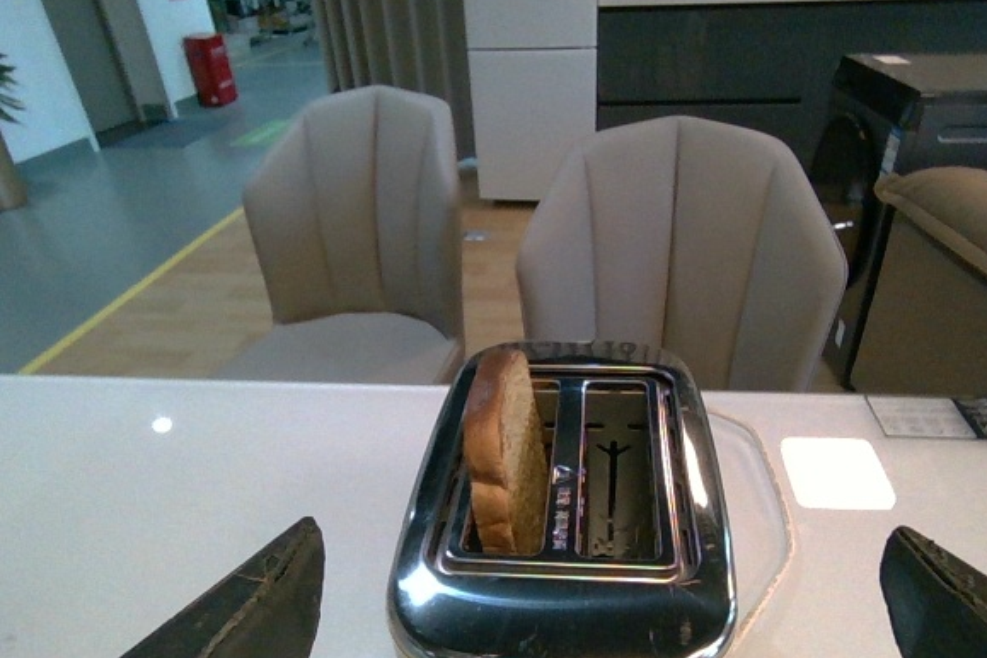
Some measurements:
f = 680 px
Q1. How far to the side of the end effector does the bread at (507, 452) lie (centimeters)?
A1. left by 2.7 cm

Q2. What is the projected distance from the fingertips to the toaster at (570, 634) along the approach direction (centimeters)?
A2. about 10.7 cm

Q3. What's the approach-axis offset to the bread at (507, 452) from the fingertips (centimeters)?
A3. about 19.7 cm

Q4. In the gripper's own coordinates, how far up or down is the toaster at (570, 634) from its approach axis (centimeters)?
A4. down by 14.4 cm

